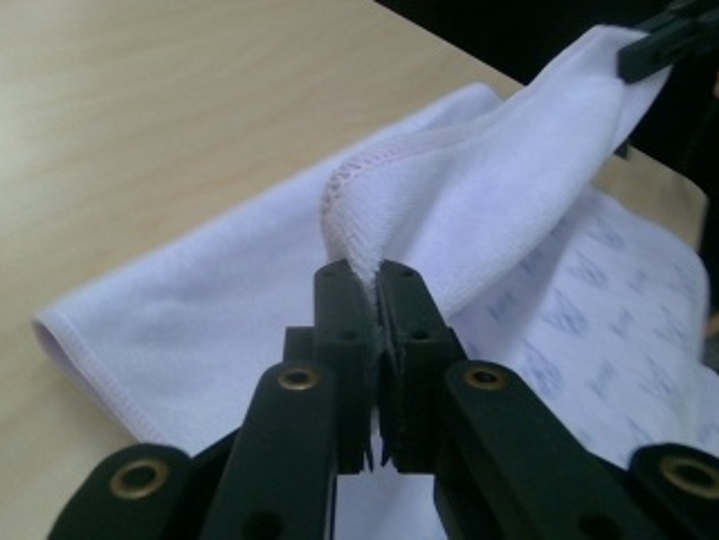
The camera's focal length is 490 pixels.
Is the point at (x=255, y=313) nearer than 5.2 inches to the camera or not? Return JSON.
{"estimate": false}
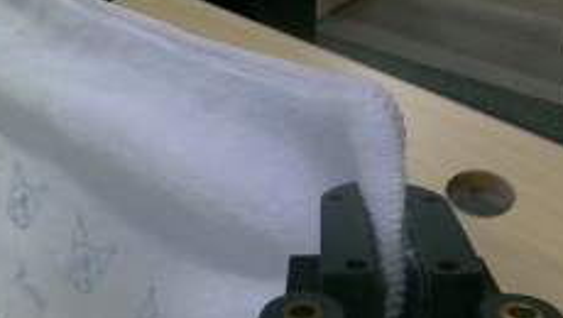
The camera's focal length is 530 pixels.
Is the point at (x=456, y=201) nearer than 8 inches to the camera or not? Return JSON.
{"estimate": false}
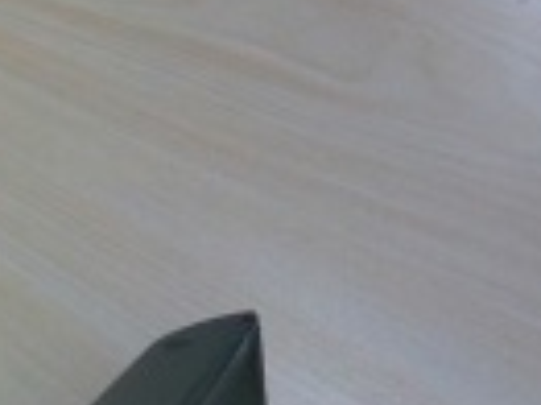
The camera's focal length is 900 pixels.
Is the point at (x=452, y=278) nearer than 20 inches to the camera or not? Return JSON.
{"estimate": true}
